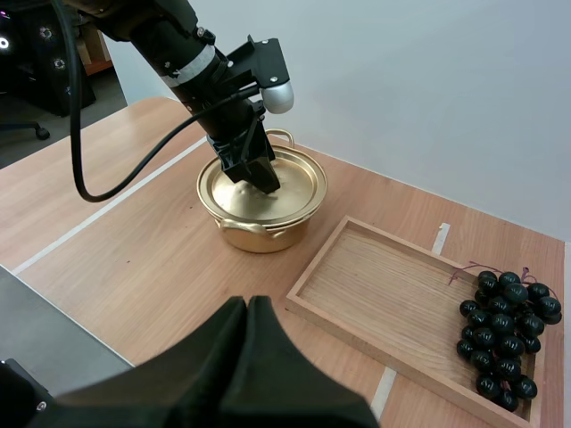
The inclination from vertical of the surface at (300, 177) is 86 deg.
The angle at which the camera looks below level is 45 deg.
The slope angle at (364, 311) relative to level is 0 deg.
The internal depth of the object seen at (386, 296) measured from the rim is 1.7 cm.
